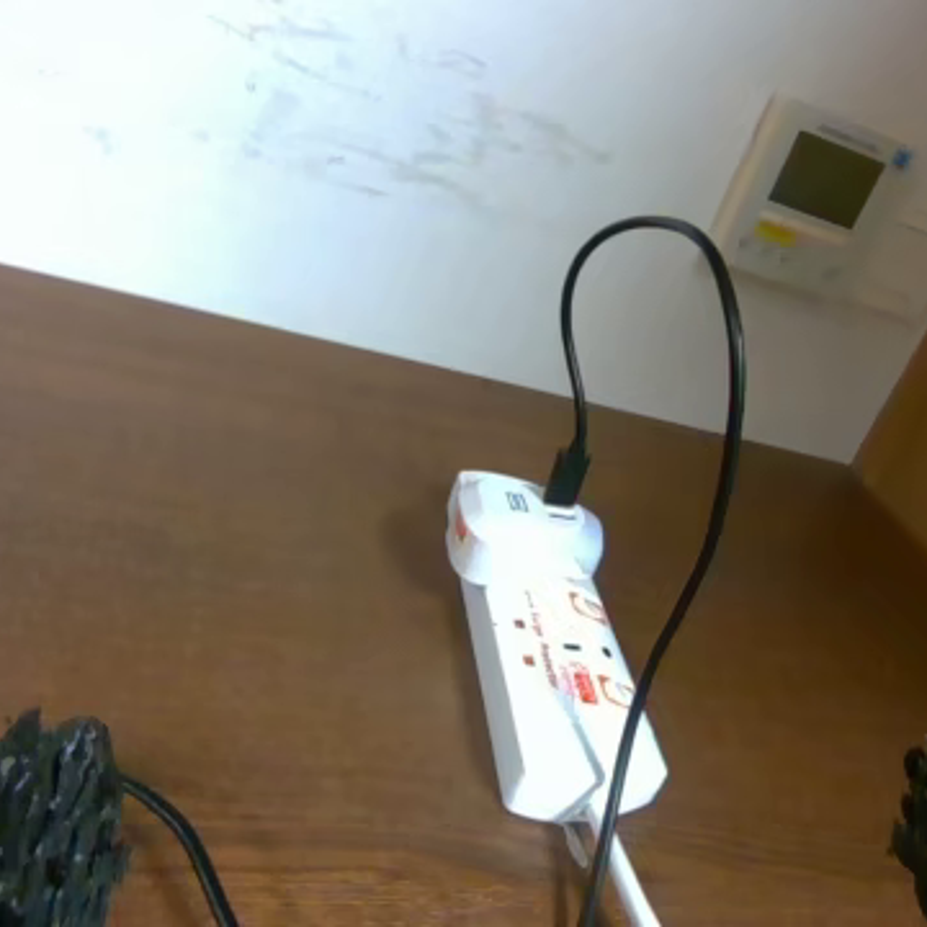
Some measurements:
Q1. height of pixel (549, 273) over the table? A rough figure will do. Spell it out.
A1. Nine centimetres.

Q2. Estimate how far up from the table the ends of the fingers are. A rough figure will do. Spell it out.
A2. Eighteen centimetres.

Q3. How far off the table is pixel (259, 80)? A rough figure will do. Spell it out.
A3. Sixteen centimetres.

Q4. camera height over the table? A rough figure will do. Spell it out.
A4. Twenty-five centimetres.

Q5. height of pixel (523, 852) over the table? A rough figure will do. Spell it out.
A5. Zero centimetres.

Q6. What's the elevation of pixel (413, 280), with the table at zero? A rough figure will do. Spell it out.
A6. Six centimetres.

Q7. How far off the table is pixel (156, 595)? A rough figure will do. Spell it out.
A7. Zero centimetres.

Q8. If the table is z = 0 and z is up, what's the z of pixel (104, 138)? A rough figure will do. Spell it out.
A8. Ten centimetres.

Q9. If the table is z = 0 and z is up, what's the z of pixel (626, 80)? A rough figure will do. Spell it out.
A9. Twenty-four centimetres.

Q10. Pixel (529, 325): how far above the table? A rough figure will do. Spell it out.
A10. Five centimetres.

